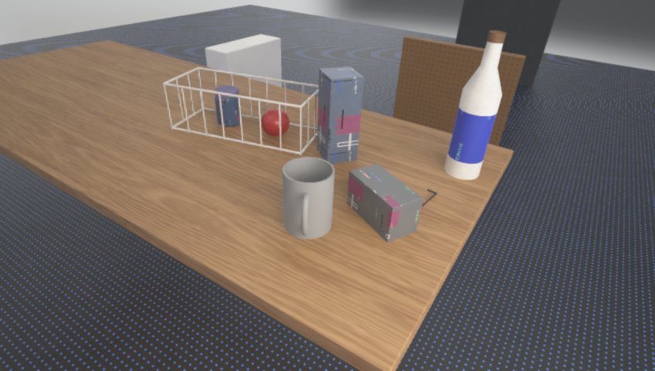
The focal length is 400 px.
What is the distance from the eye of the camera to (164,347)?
117.0cm

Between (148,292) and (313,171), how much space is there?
0.945 meters

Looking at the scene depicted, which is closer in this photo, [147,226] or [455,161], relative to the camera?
[147,226]

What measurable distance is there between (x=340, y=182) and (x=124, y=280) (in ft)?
3.187

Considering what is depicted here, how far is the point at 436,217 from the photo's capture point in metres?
0.749

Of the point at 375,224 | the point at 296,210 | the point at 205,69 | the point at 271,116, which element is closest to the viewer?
the point at 296,210

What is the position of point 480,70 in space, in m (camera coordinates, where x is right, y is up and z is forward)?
(0.298, 0.223, 0.769)

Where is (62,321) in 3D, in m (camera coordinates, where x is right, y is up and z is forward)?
(-0.826, -0.422, 1.232)

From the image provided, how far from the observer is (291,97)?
1.246 m

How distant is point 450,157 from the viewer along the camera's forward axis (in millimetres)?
869

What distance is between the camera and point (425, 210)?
76.6cm

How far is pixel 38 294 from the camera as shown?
1.316 meters

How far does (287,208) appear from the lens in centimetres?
66.6

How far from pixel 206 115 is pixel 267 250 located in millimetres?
591

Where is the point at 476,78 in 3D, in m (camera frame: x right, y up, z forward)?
(0.291, 0.209, 0.775)

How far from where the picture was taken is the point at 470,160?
2.765 feet

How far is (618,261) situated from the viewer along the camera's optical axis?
1.564 m

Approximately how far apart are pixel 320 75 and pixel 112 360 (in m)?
0.989

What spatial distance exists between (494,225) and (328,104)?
1207 millimetres

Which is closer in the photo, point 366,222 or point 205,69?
point 366,222

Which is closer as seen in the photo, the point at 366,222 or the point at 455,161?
the point at 366,222

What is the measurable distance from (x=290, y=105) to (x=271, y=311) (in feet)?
1.536

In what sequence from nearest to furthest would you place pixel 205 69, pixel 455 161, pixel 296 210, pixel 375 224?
pixel 296 210
pixel 375 224
pixel 455 161
pixel 205 69
